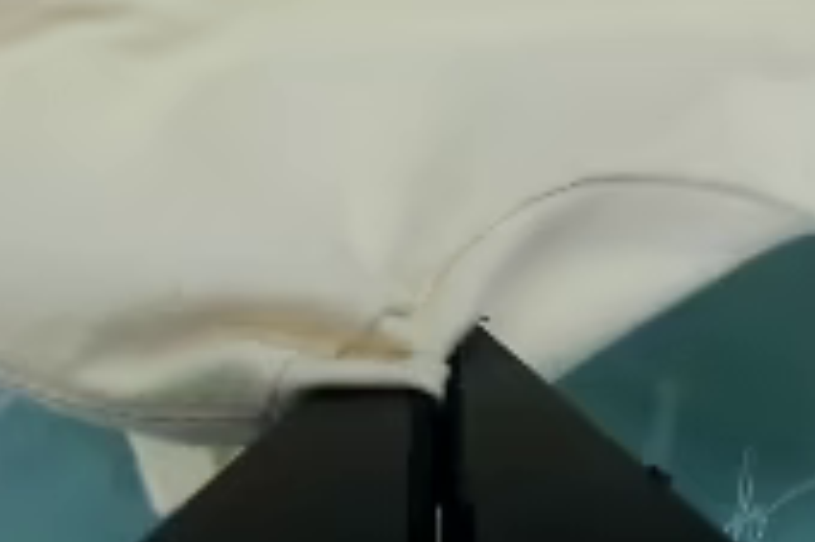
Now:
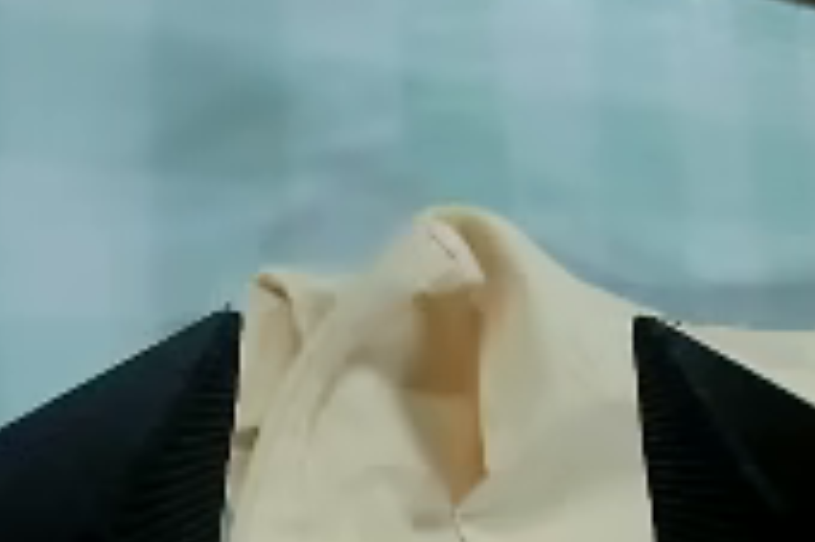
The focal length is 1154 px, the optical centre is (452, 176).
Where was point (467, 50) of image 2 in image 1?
out of view
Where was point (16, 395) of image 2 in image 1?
out of view
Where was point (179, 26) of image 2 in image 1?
out of view
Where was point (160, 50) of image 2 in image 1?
out of view
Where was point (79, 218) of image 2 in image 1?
out of view
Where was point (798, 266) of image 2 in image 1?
out of view
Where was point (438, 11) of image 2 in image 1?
out of view
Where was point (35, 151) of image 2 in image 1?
out of view
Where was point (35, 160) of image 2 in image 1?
out of view
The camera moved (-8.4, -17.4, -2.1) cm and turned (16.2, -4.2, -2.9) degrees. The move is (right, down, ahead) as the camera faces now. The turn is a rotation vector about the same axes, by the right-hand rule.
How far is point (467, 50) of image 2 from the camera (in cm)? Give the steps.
Same point in image 1: out of view, so can't triangulate
Depth by eye ≈ 36.2 cm
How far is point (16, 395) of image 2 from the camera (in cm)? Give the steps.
Same point in image 1: out of view, so can't triangulate
Depth by eye ≈ 26.8 cm
